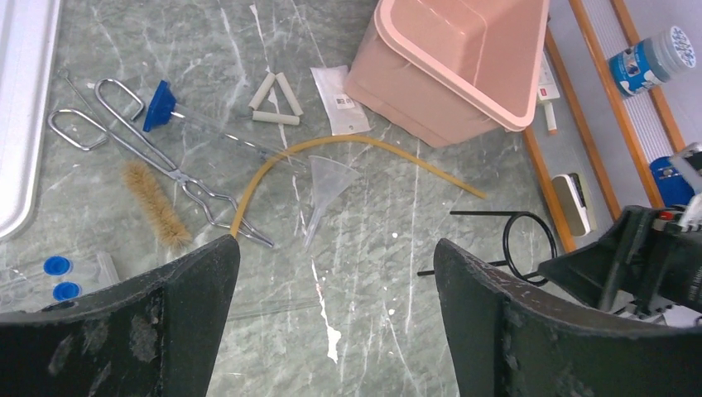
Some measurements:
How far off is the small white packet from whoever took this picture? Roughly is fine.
Approximately 467 mm

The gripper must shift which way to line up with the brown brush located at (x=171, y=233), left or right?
Left

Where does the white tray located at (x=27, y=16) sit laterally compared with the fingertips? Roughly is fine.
295 mm to the left

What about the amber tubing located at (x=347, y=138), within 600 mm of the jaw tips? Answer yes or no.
Yes

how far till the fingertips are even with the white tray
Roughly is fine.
Approximately 257 mm

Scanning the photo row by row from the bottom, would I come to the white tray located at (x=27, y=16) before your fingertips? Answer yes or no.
No

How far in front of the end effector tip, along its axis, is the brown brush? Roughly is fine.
Approximately 104 mm

